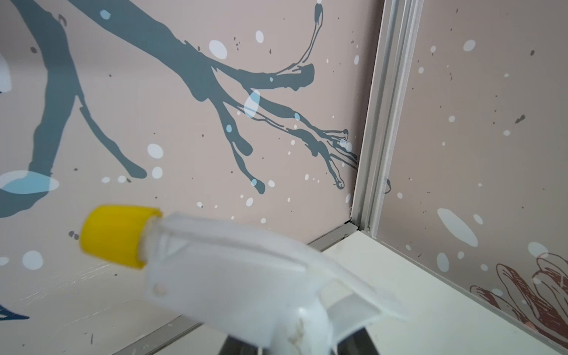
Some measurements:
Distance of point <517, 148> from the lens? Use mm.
Approx. 282 mm.

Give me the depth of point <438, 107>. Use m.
Approx. 0.343 m.

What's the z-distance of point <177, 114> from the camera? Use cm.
Approx. 25.2 cm.

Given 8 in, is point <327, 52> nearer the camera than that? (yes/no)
No.

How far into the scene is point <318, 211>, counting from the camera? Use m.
Approx. 0.425 m.

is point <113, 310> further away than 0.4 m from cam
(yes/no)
No.

